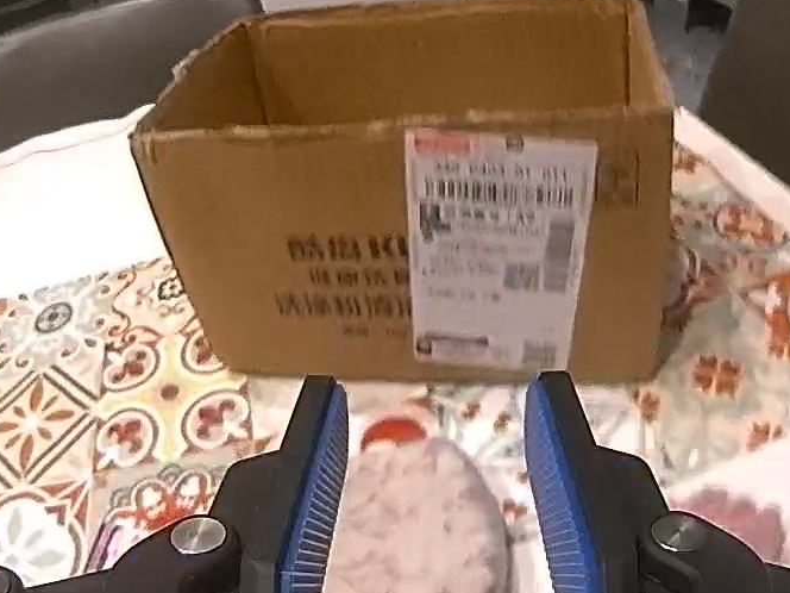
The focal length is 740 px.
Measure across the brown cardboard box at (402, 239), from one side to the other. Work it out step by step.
Actual size: about 20.5 cm
Edges: (402, 4), (402, 379)
Apparent size = 379 - 4 = 375 px
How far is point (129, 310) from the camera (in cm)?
45.1
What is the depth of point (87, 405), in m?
0.38
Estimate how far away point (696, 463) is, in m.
0.30
